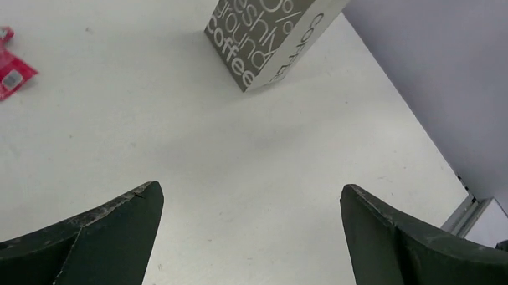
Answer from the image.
By my estimate, the red snack near [15, 73] is 36 cm from the camera.
Aligning the TCP with the red snack near [15, 73] requires a shift to the left.
